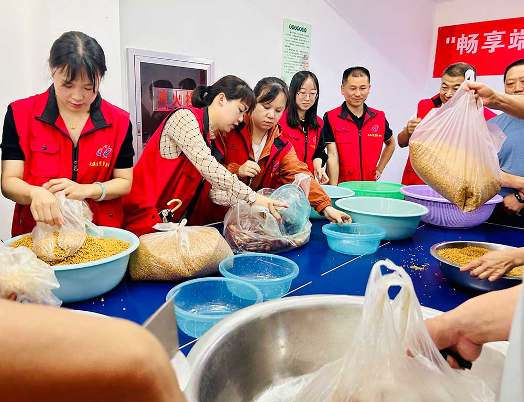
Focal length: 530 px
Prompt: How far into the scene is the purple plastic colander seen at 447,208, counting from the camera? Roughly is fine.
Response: About 231 centimeters.

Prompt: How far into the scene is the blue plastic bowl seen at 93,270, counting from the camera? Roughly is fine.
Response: About 152 centimeters.

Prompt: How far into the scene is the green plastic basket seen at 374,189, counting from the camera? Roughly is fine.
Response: About 285 centimeters.

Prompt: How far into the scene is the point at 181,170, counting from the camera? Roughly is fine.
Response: About 228 centimeters.

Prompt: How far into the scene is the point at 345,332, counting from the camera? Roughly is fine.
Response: About 139 centimeters.

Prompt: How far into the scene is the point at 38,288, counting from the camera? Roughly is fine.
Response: About 133 centimeters.

